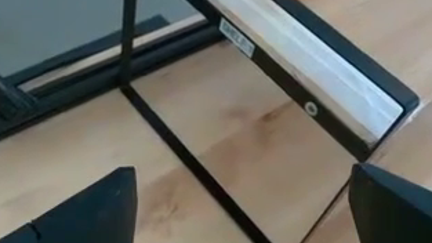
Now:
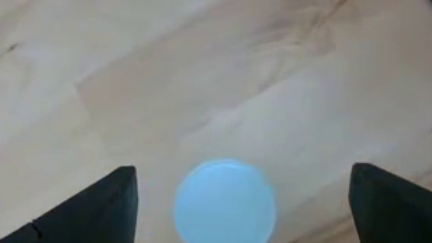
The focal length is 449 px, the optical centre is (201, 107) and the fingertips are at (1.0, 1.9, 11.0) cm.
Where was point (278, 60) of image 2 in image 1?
[142, 242]
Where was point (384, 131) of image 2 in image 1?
out of view
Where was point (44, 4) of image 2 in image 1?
out of view
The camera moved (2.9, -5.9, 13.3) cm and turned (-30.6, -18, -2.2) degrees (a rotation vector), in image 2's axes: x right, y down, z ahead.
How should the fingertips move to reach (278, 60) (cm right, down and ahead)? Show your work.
In image 1: (142, 242)
Lens distortion: small
Corrected for the turn = (142, 242) rotated by (30.6, 18, 2.2) degrees = (287, -5)
Parallax in y = -5 - 60 = -65 px
Pixels from centre = -5 - 107 = -112 px
Depth = (focal length * move down - pixels from centre * move ahead) / parallax = (449 * (-5.9) - (-112) * 13.3) / (-65) = (-2649.1 - (-1489.6)) / (-65) = -1159.5 / (-65) = 17.8 cm
Right of the camera = (x - centre x) * depth / focal length = (278 - 201) * 17.8 / 449 = 3.1 cm
Down from the camera = (y - centre y) * depth / focal length = (60 - 107) * 17.8 / 449 = -1.9 cm
Offset = (right, down, depth) - fingertips = (3.1, -1.9, 17.8) - (1.0, 1.9, 11.0) = (2.1, -3.8, 6.8) cm
Would the fingertips close on that exact spot? no
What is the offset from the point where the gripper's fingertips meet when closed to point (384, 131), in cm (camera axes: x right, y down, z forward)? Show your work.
In image 1: out of view, so can't triangulate
Depth by eye ~ 17.3 cm
Right of the camera = (x - centre x) * depth / focal length = (384 - 201) * 17.3 / 449 = 7.1 cm
Down from the camera = (y - centre y) * depth / focal length = (131 - 107) * 17.3 / 449 = 0.9 cm
Offset = (right, down, depth) - fingertips = (7.1, 0.9, 17.3) - (1.0, 1.9, 11.0) = (6.1, -1.0, 6.3) cm
Would the fingertips close on that exact spot? no
